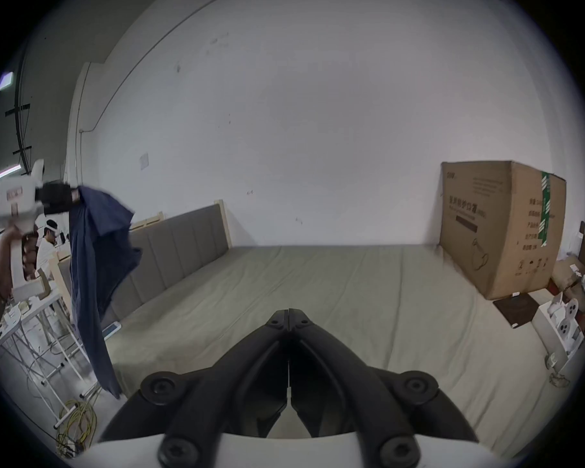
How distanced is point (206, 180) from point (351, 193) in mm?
1105

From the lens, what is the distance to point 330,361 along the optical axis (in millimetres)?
60

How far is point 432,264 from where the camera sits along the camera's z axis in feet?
2.36

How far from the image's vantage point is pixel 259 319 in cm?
57.4

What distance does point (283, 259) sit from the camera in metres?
1.05

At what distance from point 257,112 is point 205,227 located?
86.3 cm

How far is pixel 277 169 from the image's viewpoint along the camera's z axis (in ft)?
3.75

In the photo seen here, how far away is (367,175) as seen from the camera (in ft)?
3.24

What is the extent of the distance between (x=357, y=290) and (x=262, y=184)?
0.90 metres

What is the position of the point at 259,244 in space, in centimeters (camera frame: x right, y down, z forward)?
(-25.0, 8.0, 137.0)

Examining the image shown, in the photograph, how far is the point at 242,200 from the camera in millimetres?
1291

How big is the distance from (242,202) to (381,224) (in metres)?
0.96

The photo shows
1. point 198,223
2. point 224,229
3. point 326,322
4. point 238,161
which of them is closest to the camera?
point 326,322

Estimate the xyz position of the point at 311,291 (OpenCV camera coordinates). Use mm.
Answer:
(75, 228, 705)

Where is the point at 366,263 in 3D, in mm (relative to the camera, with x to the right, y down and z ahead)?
(370, 144, 866)

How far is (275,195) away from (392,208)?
749 millimetres

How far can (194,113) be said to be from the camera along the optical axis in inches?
46.57

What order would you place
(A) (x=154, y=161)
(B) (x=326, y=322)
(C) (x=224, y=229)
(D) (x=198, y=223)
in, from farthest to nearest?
(A) (x=154, y=161), (C) (x=224, y=229), (D) (x=198, y=223), (B) (x=326, y=322)

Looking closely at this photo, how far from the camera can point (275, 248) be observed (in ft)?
4.01

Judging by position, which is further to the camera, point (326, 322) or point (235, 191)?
point (235, 191)

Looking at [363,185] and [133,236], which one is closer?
[133,236]

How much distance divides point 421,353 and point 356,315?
24.5 centimetres

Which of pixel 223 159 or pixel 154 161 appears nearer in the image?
pixel 223 159
